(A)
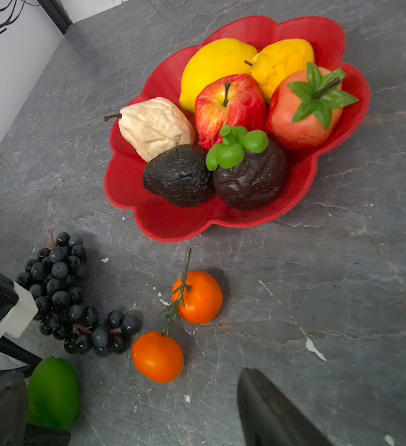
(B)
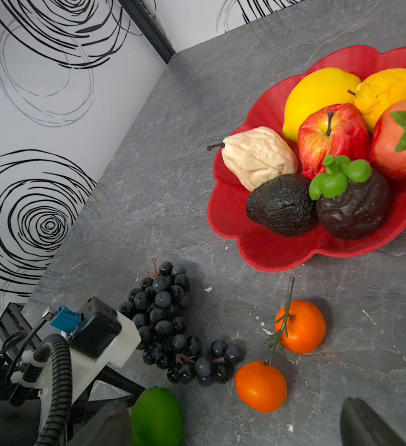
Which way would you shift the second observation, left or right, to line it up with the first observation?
left

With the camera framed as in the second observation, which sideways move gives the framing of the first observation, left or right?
right

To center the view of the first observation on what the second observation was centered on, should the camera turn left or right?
left

